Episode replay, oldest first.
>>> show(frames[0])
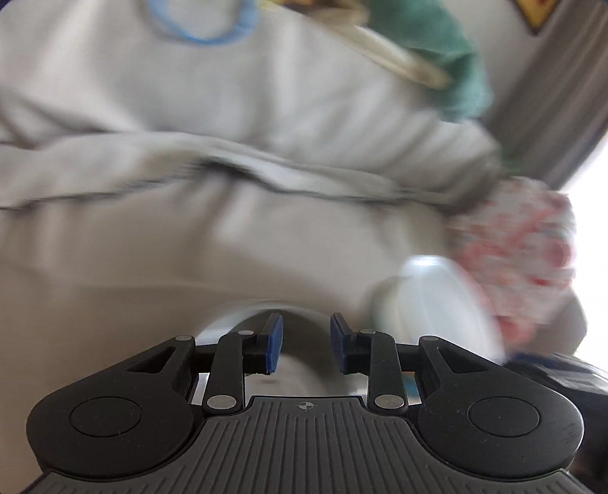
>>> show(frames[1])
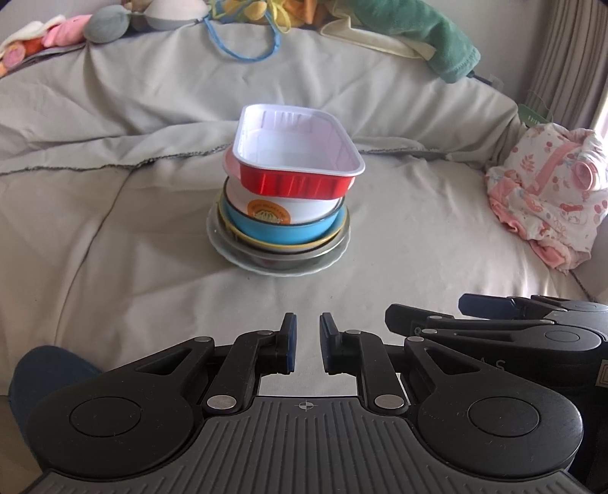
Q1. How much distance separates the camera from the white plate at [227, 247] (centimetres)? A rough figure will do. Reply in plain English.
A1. 31 centimetres, roughly.

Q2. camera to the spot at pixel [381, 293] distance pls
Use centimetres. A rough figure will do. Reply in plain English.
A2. It's roughly 36 centimetres from the lens.

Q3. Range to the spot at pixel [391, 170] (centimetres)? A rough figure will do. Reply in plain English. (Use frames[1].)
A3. Approximately 59 centimetres.

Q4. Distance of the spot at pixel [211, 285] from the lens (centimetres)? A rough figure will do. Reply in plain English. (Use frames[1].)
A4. Maybe 33 centimetres.

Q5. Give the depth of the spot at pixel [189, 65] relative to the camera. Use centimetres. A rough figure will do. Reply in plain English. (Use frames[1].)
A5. About 50 centimetres from the camera.

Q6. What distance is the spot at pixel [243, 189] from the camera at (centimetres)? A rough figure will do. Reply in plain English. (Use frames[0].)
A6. Roughly 41 centimetres.

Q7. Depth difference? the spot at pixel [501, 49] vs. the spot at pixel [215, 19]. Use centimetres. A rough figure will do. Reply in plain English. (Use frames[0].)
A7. Depth difference is 35 centimetres.

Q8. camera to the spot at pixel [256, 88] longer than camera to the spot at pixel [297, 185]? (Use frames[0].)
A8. no

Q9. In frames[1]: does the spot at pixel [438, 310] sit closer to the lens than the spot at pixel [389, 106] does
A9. yes

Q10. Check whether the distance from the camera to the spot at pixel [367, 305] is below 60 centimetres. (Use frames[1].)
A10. yes

